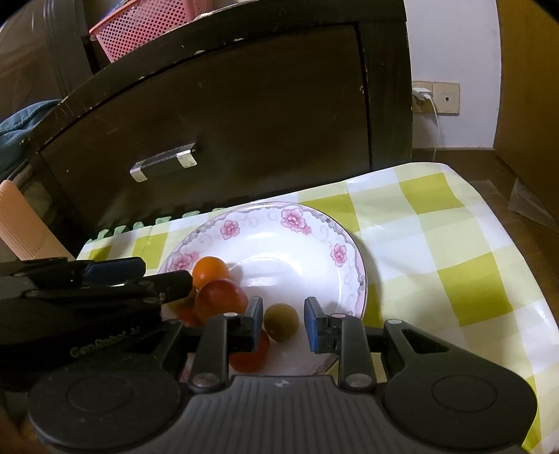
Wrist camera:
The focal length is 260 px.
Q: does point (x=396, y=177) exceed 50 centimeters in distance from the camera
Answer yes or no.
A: No.
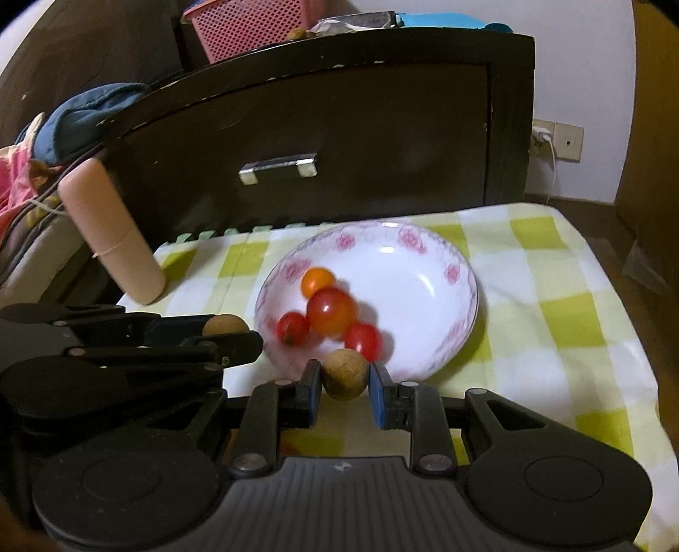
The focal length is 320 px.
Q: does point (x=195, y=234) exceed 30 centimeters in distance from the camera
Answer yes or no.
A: Yes.
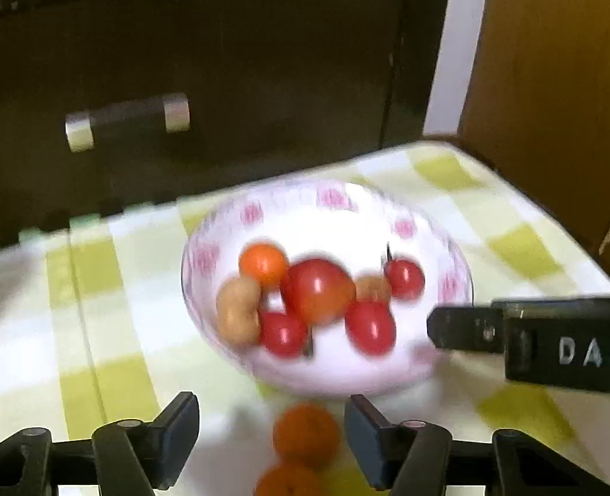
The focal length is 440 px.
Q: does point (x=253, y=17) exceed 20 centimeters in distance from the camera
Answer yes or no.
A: Yes.
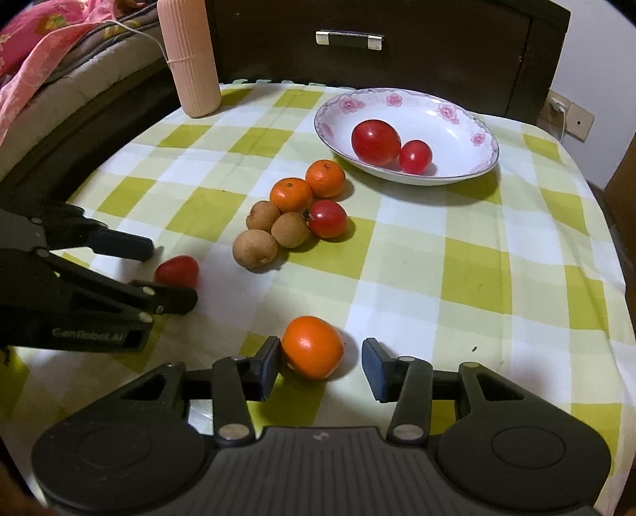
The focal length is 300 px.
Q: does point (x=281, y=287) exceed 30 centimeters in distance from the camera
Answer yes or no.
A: No.
